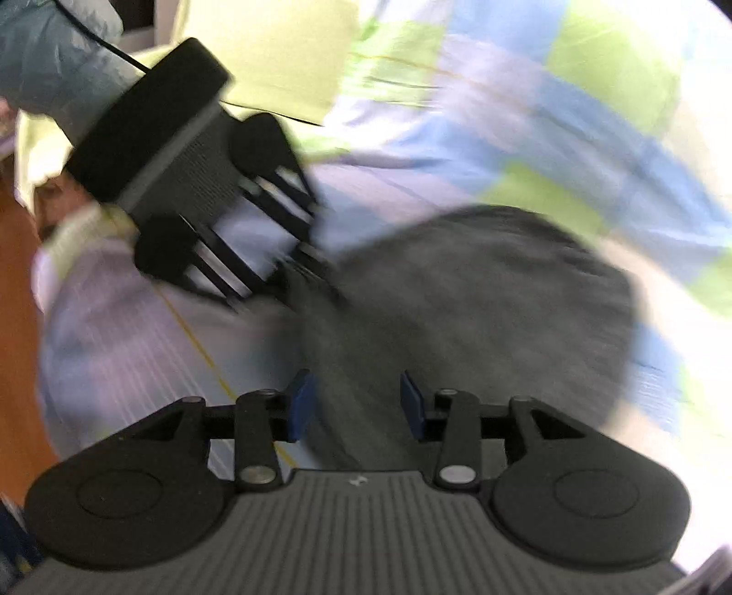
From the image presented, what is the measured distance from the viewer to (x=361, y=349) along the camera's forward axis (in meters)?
0.219

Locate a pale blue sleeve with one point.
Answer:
[45, 59]

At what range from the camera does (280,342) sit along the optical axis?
0.728 feet

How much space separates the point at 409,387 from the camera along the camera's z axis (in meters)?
0.108

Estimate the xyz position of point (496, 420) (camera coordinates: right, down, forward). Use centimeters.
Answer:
(3.7, 3.4, 8.1)

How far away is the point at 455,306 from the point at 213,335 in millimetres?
170

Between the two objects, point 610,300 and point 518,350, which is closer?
point 518,350

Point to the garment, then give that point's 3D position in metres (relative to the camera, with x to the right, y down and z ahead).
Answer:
(480, 311), at (0.089, 0.014, 0.237)

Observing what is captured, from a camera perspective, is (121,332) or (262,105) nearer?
(121,332)

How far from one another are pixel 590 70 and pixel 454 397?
0.481 m

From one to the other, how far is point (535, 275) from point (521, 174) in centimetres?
26.1

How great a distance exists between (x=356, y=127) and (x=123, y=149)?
0.469 m

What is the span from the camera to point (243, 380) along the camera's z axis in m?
0.198

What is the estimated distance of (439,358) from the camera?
0.714ft

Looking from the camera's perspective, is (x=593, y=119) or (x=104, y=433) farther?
(x=593, y=119)

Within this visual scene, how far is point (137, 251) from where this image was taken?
6.56 inches

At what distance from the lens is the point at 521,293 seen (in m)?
0.256

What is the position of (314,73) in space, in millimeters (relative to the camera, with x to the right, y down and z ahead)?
(-88, -448, 597)

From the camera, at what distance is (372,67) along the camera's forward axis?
482 millimetres
